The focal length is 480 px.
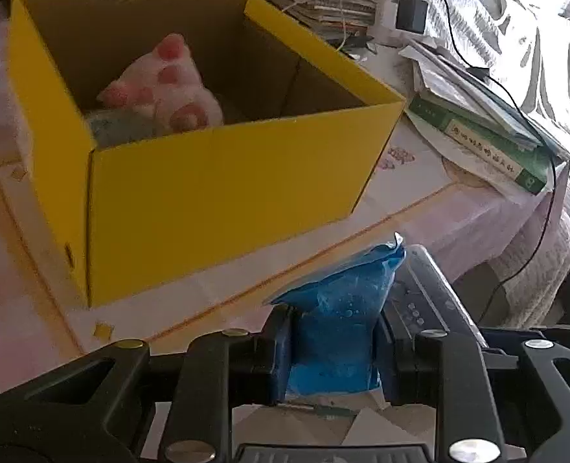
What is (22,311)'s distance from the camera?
0.259 meters

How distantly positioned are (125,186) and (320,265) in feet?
0.596

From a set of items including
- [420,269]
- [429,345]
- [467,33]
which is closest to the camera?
[429,345]

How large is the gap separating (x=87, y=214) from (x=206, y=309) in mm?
109

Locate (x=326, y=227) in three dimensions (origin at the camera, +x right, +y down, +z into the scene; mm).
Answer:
(34, -3, 398)

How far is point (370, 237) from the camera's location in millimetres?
409

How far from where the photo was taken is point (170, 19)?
0.402 metres

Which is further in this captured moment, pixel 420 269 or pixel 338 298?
pixel 420 269

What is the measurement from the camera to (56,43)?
1.139 feet

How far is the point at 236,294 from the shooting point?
0.322 meters

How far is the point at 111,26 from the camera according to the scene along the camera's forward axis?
369 mm

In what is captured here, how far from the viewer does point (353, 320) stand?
0.133 meters

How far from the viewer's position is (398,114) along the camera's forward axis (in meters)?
0.349

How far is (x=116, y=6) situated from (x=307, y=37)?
0.169m

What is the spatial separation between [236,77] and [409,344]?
1.401ft

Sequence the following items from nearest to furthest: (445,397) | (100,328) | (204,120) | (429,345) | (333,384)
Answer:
(445,397)
(429,345)
(333,384)
(100,328)
(204,120)

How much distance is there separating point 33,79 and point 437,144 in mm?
460

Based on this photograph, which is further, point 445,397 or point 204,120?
point 204,120

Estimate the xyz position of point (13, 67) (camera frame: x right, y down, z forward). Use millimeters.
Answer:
(-211, -121, 315)

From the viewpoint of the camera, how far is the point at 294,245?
373mm

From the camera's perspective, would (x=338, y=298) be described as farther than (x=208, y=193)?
No

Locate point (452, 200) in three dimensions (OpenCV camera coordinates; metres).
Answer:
(0.177, -0.032, 0.494)

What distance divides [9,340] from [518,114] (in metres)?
0.701
